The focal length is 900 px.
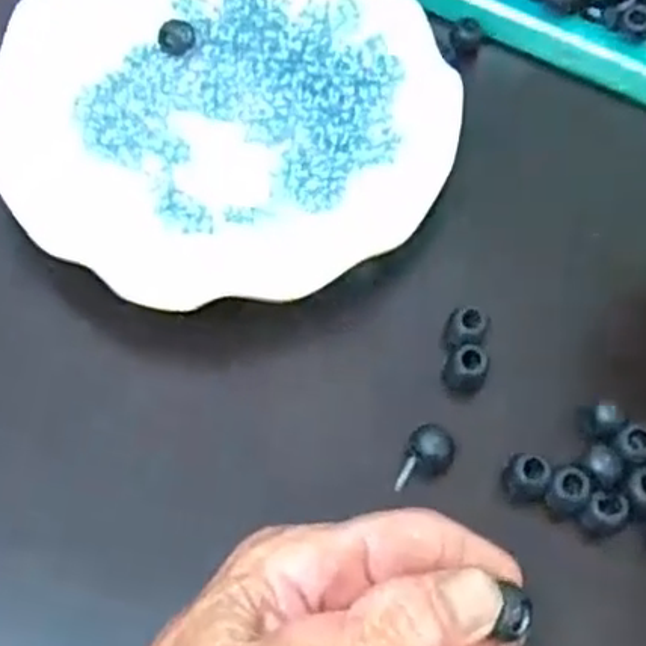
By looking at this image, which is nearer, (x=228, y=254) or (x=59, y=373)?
(x=228, y=254)

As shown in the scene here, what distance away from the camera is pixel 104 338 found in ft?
2.360

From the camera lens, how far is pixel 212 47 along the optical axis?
39.0 cm

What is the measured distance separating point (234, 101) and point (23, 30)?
91 mm

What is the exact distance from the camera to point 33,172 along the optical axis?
34.4 cm

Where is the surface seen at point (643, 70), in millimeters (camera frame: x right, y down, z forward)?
(138, -109, 400)

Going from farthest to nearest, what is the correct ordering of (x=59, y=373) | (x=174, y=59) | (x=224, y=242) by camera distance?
(x=59, y=373)
(x=174, y=59)
(x=224, y=242)

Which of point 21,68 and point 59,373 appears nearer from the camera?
point 21,68

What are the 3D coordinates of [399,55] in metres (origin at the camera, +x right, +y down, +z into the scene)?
(0.032, -0.112, 0.383)

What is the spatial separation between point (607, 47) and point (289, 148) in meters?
0.151

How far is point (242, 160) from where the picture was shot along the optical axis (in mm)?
367

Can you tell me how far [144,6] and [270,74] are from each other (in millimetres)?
65

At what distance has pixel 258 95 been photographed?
1.252 ft

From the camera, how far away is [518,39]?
0.411 m

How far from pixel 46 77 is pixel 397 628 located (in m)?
0.264

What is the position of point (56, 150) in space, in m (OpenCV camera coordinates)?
(-0.106, -0.069, 0.354)

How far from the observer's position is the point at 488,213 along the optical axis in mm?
441

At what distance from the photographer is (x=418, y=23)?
15.28 inches

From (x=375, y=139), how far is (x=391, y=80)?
0.030m

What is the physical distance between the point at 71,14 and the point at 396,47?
0.138 m

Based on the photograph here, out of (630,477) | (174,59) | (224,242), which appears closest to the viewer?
(630,477)

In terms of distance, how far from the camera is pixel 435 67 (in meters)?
0.375

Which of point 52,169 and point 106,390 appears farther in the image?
point 106,390
